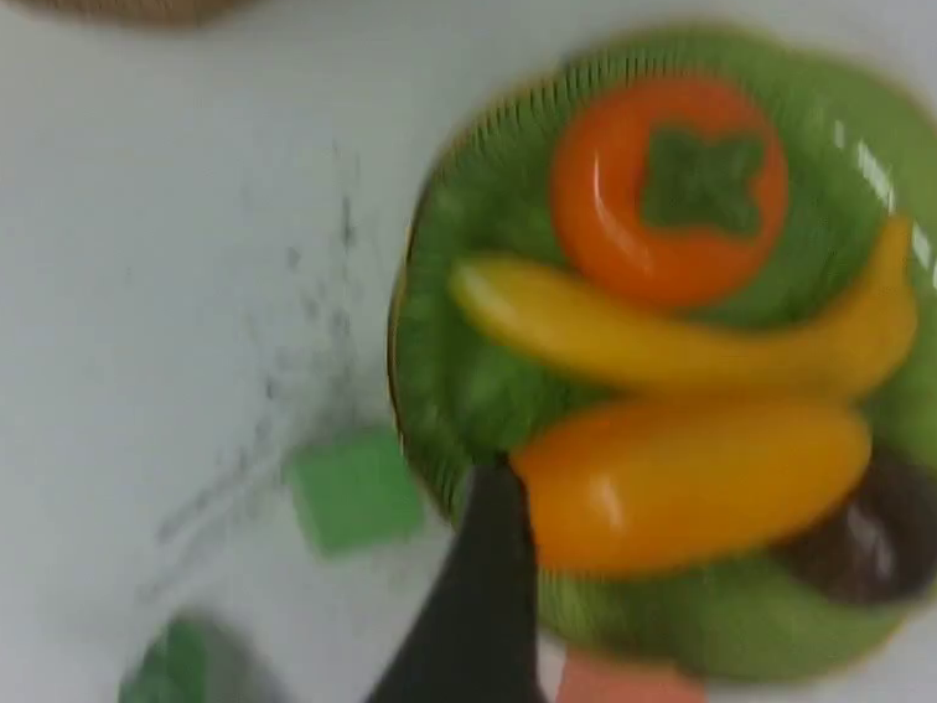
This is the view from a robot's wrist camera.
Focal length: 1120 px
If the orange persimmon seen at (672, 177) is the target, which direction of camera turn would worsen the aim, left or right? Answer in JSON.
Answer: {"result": "left"}
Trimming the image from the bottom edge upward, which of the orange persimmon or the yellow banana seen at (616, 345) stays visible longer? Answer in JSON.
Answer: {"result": "the orange persimmon"}
